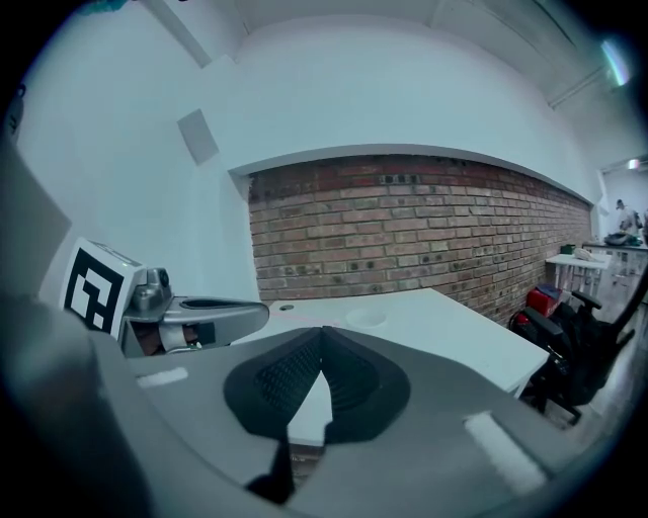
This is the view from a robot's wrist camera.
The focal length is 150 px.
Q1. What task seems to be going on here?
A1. A gripper is being held facing a nearly empty white table, but the photo doesn't make clear what it is about to do.

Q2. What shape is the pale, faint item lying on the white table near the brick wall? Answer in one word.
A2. Round

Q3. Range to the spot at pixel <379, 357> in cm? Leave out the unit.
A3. 6.6

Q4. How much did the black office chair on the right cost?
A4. The photo can't tell us what the chair cost.

